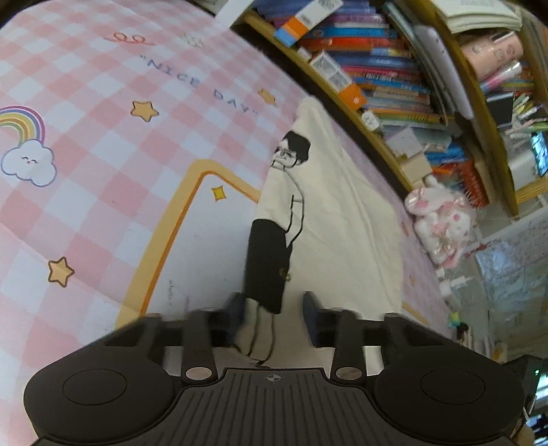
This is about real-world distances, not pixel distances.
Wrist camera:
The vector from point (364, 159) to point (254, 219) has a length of 39.6 cm.
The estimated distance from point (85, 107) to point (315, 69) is 42.8 cm.
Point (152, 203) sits 14.8 cm from the camera.
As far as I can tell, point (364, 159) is 49.8 cm from the camera.
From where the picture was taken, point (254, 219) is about 19.3 cm away.
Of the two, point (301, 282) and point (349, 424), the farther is point (301, 282).
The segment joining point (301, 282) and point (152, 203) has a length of 11.7 cm.
